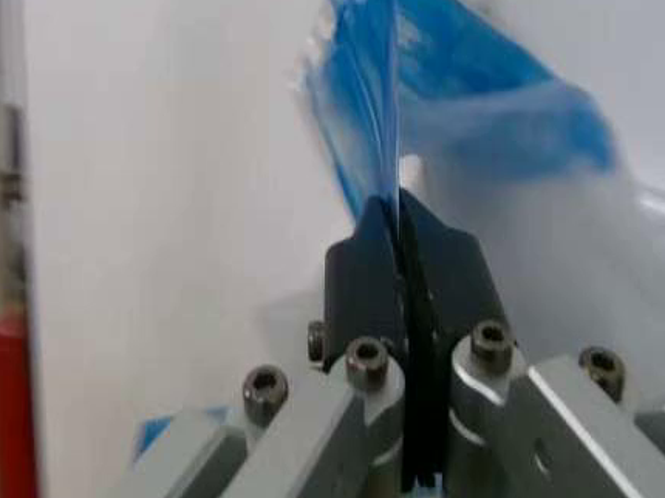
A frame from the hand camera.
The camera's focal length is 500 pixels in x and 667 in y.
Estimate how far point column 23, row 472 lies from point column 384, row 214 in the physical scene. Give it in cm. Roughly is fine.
about 98 cm

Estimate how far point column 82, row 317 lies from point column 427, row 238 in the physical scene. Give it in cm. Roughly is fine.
about 72 cm

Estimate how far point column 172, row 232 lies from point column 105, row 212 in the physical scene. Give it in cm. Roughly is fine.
about 15 cm

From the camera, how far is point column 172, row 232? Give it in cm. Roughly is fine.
about 57 cm

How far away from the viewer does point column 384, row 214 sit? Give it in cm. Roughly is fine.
about 13 cm

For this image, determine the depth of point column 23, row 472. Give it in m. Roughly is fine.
about 0.89 m

